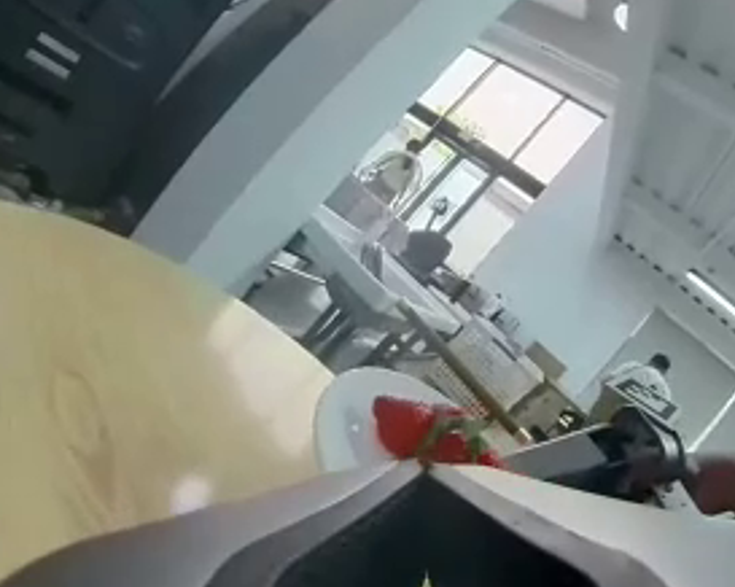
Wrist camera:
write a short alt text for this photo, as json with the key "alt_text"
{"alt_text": "tilted wrist-camera view of a gripper by a red and green item on a table, with a bright workspace and people behind"}
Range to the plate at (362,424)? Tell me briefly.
23.4cm, roughly.
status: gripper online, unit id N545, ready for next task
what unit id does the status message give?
the unit id is N545.
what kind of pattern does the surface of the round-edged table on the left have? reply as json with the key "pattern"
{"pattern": "wood grain"}
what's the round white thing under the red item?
a white plate
